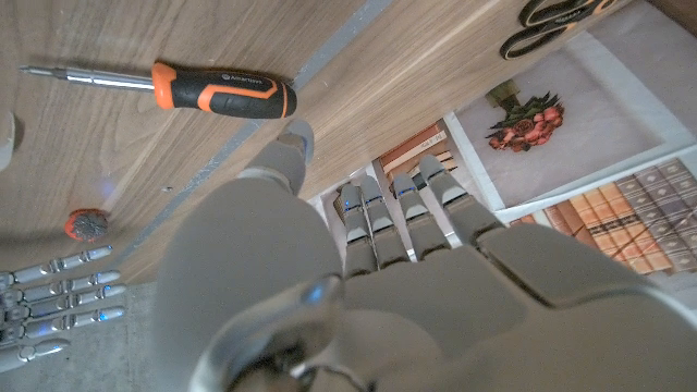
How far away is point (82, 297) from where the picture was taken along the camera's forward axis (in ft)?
1.140

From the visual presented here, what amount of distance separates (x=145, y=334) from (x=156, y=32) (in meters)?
0.924

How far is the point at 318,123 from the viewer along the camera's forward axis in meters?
0.338

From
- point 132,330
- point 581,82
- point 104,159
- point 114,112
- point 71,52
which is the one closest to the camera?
point 71,52

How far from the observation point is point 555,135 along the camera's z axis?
33.8 cm

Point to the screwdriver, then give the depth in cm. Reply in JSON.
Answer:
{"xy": [179, 88], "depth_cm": 19.6}

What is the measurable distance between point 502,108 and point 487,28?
0.466ft

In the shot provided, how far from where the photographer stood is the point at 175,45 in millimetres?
193

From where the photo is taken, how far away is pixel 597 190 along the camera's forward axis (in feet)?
0.996

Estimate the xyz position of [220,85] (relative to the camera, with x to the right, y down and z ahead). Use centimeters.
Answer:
(-10.5, -9.2, 20.8)

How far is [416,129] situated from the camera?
439mm

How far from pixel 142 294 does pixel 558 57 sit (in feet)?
3.865

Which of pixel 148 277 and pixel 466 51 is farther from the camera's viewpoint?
pixel 148 277

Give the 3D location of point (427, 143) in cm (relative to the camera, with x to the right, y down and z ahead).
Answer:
(15.3, -9.8, 43.8)

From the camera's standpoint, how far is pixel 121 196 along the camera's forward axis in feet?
1.139

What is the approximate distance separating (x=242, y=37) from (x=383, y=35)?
0.445ft

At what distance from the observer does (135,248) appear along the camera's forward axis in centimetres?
53.5
